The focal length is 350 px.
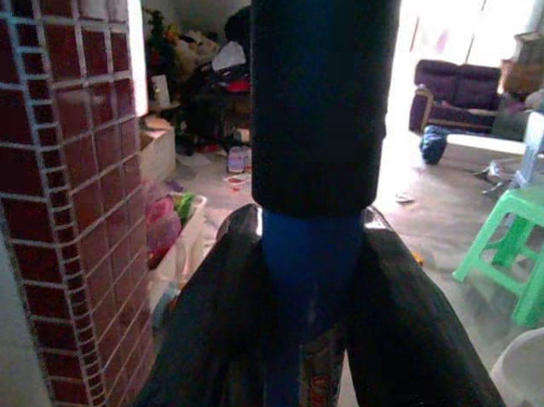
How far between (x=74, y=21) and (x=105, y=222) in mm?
207

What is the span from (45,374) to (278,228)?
500 millimetres

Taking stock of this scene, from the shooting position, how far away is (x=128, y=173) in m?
0.450

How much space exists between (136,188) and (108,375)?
248 millimetres

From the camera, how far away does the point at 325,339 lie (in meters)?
0.075

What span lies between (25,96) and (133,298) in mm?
329

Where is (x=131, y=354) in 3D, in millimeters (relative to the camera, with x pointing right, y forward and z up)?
(-214, 535, -230)

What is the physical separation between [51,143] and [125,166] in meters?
0.146

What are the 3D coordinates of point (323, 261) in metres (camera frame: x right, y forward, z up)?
(0.010, 0.065, -0.011)

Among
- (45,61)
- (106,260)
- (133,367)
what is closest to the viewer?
(45,61)

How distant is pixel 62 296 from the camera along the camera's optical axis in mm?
366

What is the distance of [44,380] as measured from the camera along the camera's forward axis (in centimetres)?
43.6

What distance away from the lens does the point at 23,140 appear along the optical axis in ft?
0.948

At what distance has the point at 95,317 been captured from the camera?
405 millimetres

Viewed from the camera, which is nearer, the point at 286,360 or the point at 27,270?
the point at 286,360

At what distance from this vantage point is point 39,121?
28.5 centimetres

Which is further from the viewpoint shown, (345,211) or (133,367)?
(133,367)

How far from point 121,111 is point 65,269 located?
18.8 cm

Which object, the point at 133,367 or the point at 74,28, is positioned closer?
the point at 74,28

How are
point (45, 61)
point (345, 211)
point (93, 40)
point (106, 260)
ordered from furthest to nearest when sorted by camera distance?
point (106, 260)
point (93, 40)
point (45, 61)
point (345, 211)

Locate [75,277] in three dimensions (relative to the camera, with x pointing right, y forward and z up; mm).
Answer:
(-202, 360, -76)

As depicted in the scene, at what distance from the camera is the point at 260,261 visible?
71 mm

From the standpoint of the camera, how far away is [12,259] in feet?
1.155
